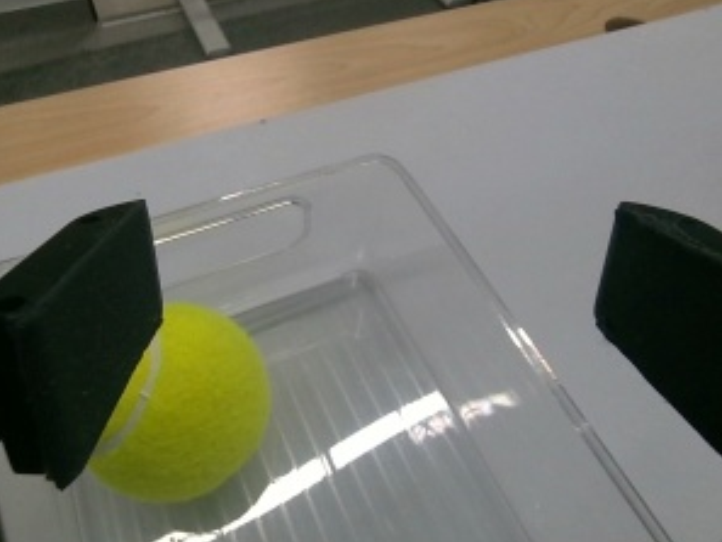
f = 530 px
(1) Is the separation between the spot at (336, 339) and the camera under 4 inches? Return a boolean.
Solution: false
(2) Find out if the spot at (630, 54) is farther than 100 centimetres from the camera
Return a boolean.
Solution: false
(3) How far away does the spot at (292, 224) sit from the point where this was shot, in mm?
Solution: roughly 275 millimetres
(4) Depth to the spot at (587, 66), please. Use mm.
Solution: roughly 393 millimetres
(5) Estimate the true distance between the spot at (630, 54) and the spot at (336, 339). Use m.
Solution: roughly 0.337 metres
